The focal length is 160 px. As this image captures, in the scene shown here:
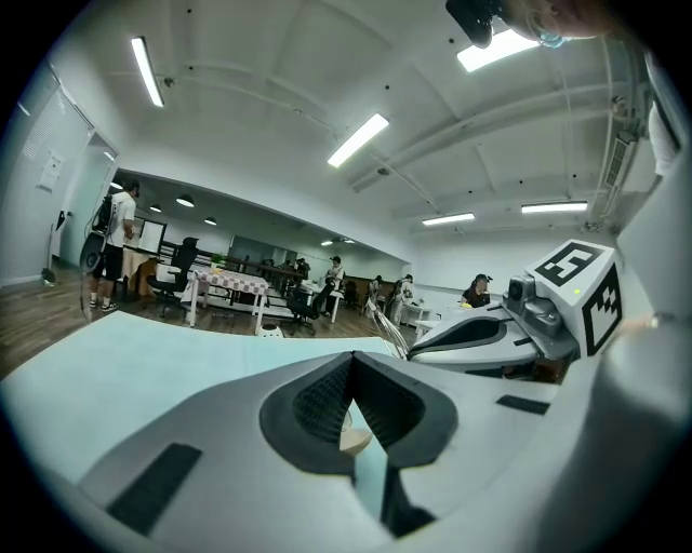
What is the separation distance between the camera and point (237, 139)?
230.0 cm

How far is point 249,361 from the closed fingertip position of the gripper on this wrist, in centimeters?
43.4

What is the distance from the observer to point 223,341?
420 mm

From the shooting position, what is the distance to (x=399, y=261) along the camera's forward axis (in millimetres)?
5343

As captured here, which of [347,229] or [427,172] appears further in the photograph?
[347,229]

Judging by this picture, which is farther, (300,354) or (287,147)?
(287,147)

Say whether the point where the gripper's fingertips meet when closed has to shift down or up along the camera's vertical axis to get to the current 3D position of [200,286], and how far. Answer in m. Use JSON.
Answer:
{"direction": "down", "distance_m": 0.131}

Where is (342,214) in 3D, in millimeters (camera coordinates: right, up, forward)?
(-138, 1422, 3786)

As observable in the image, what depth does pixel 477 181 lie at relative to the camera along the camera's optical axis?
2.432 meters

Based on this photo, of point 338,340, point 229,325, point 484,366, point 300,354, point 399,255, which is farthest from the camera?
point 399,255

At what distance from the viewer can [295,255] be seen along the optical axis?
5330 mm

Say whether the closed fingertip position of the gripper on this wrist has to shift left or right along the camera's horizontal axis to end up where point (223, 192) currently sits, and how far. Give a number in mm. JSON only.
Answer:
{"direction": "left", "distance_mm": 2297}

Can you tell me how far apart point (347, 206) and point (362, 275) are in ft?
7.807

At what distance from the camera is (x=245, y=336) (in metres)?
0.509

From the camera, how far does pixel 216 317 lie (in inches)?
82.13

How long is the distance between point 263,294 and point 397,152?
319.2 cm

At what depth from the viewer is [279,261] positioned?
5.311m

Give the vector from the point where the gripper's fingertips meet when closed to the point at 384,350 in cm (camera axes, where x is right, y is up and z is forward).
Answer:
(16.3, -31.1, 60.8)

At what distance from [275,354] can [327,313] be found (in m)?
3.815

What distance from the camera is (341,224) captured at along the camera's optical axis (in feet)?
12.421

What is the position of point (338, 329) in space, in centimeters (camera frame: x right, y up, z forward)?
(-17.6, -110.9, 309.1)

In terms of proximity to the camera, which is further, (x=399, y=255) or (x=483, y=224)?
(x=399, y=255)

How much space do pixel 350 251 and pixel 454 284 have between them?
3333 mm

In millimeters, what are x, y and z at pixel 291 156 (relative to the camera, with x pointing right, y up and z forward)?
(-1199, 2497, 2927)

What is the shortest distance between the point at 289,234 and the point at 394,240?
3.335 m

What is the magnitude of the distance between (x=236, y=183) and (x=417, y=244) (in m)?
5.165

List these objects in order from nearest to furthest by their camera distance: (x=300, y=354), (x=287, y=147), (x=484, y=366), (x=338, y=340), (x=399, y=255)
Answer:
1. (x=484, y=366)
2. (x=300, y=354)
3. (x=338, y=340)
4. (x=287, y=147)
5. (x=399, y=255)
